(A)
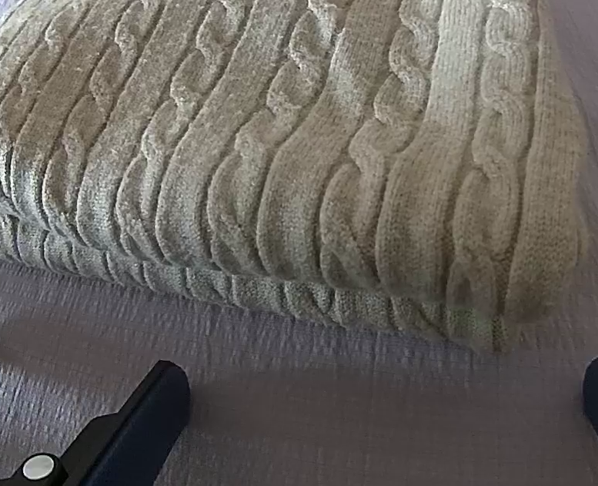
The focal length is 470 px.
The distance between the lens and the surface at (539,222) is 78 millimeters.
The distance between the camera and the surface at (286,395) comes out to 119 millimeters.
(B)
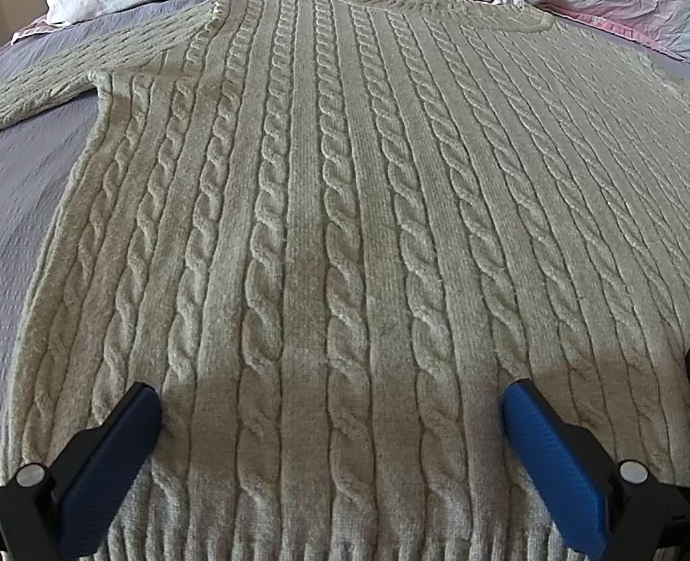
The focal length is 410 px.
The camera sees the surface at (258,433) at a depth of 108 millimeters.
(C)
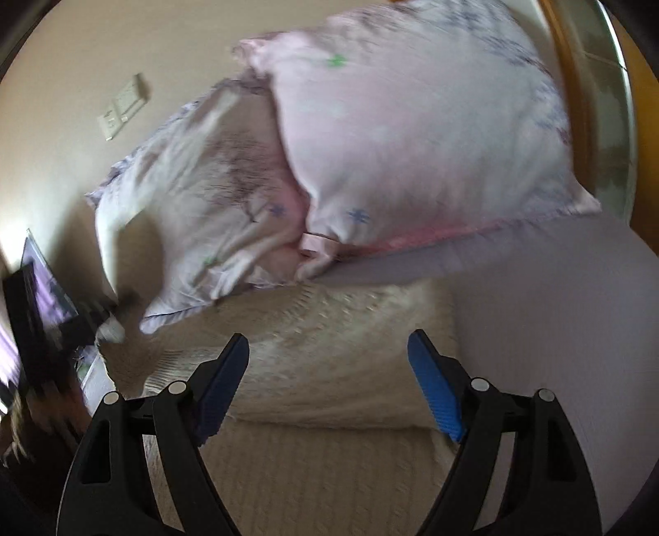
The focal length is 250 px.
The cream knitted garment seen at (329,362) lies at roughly 232 millimeters from the camera.
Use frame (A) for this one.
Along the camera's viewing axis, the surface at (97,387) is 127 millimeters out.
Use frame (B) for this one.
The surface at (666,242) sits 155 millimeters from the camera.
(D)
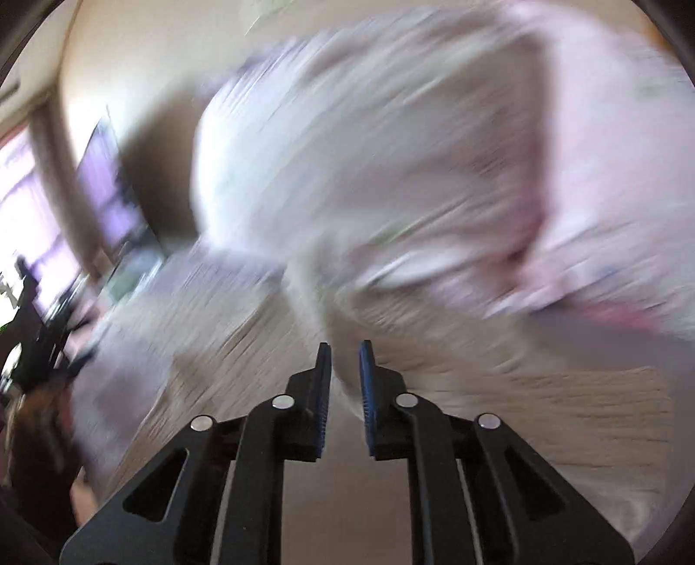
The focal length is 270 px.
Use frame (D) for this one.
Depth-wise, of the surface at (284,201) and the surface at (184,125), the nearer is the surface at (284,201).
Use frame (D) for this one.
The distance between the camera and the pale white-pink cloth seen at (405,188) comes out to 225 millimeters.
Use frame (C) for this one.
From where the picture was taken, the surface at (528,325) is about 174 millimeters away.
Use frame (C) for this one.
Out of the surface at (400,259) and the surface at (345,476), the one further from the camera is the surface at (400,259).
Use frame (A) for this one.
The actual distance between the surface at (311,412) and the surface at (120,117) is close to 89 millimeters.
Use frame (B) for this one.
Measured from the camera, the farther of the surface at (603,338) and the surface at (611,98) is the surface at (611,98).
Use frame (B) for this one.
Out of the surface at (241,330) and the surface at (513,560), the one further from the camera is the surface at (241,330).
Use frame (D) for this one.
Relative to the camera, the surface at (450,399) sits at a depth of 191 millimeters.
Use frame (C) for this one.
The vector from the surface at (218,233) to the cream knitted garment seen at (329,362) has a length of 242 millimeters.
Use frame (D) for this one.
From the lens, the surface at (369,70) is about 184 millimeters away.
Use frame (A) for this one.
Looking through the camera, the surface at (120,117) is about 114 millimeters away.
